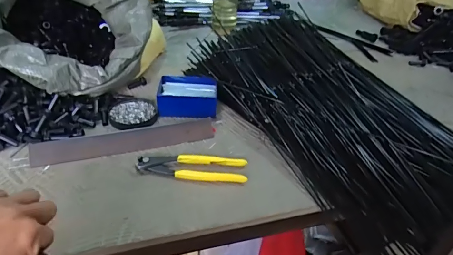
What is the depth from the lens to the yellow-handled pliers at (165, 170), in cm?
51.4
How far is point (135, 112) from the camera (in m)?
0.618
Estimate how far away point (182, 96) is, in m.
0.642
